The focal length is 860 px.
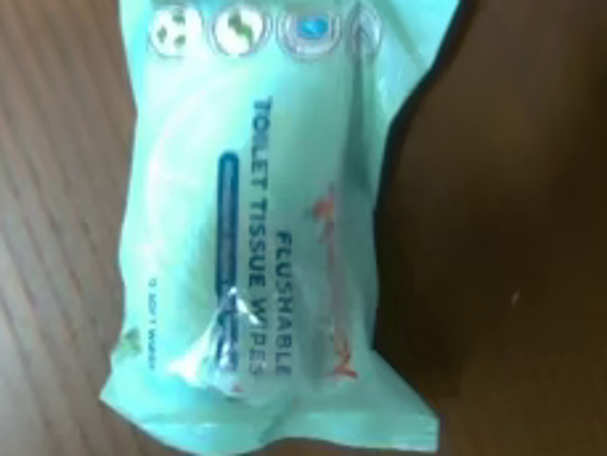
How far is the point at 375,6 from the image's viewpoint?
7.82 inches

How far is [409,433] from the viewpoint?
21.2 centimetres

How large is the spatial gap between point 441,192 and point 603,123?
0.045 m

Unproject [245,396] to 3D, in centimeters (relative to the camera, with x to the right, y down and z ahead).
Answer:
(-1.4, 3.9, 19.6)

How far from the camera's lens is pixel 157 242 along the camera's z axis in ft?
0.645

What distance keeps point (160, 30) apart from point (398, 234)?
8.4 cm

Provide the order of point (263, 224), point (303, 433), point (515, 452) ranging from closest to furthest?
point (263, 224) < point (303, 433) < point (515, 452)

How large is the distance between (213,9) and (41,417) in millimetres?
117

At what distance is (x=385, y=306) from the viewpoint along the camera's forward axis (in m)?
0.238

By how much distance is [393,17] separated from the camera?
20.1 centimetres

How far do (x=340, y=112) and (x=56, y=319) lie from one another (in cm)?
9.4

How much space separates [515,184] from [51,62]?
0.413ft

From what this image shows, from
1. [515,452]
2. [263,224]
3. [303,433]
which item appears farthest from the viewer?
[515,452]

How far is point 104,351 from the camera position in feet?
0.748

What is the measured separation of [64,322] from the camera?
226 mm

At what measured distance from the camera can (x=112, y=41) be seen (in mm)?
224

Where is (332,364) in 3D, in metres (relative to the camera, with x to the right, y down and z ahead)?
(0.006, 0.031, 0.198)

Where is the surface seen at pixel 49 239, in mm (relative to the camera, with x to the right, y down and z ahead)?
(-68, 3, 224)

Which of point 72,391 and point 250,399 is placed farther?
point 72,391

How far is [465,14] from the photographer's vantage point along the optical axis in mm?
236

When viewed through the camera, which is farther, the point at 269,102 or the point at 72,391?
the point at 72,391

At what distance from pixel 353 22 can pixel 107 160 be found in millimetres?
74

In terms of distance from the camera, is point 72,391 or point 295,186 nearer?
point 295,186
